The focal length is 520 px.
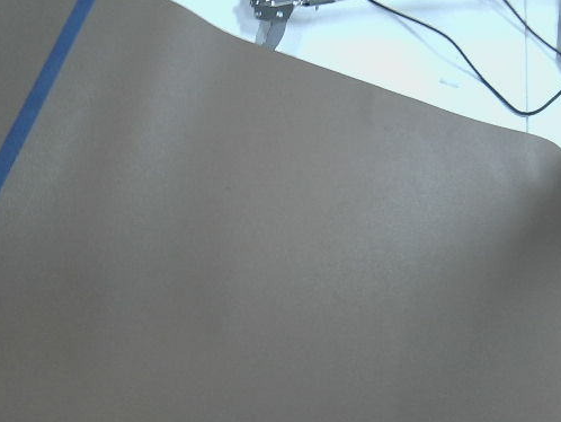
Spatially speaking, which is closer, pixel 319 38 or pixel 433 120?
pixel 433 120

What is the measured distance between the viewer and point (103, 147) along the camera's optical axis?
0.311m

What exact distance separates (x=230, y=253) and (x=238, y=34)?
0.930 feet

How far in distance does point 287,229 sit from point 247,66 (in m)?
0.122

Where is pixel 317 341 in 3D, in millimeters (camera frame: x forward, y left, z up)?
(292, -21, -73)

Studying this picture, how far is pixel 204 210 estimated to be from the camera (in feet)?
1.016

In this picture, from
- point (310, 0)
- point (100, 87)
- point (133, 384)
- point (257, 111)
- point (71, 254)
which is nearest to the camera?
point (133, 384)

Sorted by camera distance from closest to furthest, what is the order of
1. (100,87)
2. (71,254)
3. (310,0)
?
(71,254) → (100,87) → (310,0)

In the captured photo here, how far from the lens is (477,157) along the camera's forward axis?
1.245ft

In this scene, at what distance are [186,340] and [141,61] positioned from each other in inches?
7.15

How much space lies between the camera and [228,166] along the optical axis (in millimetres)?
326

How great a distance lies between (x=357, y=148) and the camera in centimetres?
35.7

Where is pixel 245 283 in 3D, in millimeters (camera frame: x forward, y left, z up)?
(296, 20, -41)

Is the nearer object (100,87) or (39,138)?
(39,138)

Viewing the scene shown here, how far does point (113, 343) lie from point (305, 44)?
36.9cm

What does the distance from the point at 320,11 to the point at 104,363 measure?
43.0 centimetres

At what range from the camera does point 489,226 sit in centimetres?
35.6

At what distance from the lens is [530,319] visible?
0.331m

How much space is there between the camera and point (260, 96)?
13.98 inches

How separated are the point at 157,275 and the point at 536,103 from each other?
48.5 centimetres

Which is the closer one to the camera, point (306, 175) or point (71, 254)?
point (71, 254)

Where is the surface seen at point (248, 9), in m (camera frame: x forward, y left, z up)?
(0.524, 0.031, 0.196)

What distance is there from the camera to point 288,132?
34.8 cm
